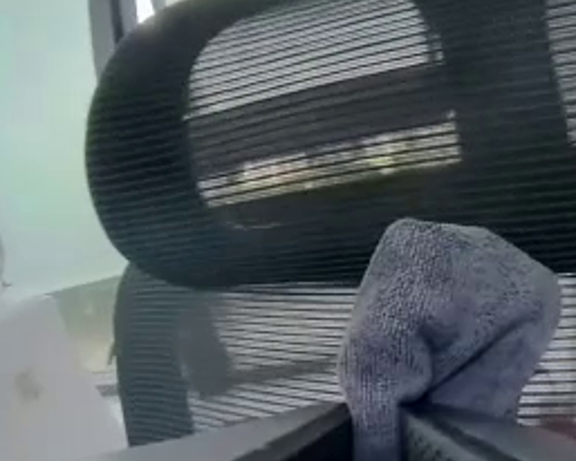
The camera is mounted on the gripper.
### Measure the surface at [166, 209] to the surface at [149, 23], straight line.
About 9.4 centimetres, straight-line.

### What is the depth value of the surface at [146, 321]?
Estimated at 23.6 centimetres.

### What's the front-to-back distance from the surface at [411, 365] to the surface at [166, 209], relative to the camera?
The surface at [166, 209] is 8.3 centimetres farther back.

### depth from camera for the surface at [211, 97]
Somewhere near 16.2 centimetres.

